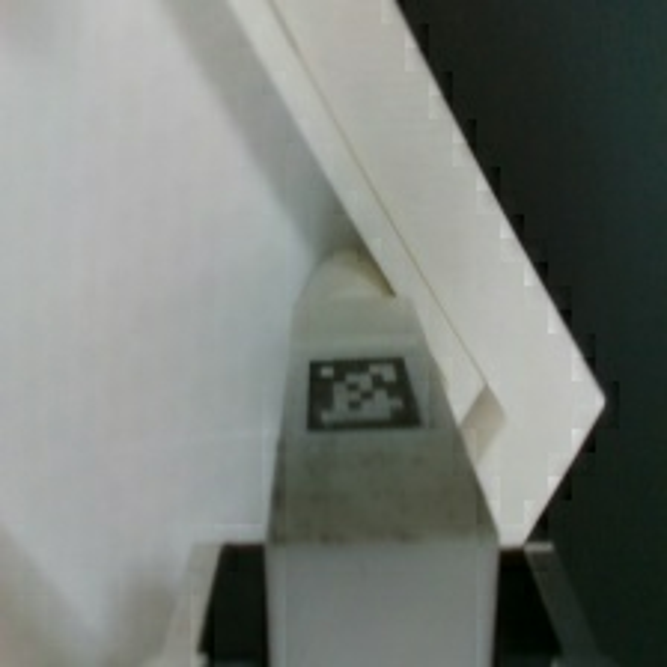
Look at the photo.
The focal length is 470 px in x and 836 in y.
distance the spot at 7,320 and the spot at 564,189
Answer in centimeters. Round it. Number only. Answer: 17
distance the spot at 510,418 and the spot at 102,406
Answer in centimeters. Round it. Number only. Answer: 12
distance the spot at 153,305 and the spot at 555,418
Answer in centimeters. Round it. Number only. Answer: 12
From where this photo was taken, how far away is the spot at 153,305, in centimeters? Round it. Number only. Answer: 14
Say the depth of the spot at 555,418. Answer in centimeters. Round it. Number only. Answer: 13
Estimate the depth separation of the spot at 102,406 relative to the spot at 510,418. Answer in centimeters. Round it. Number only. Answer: 2
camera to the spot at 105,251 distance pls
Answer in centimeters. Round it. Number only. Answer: 14
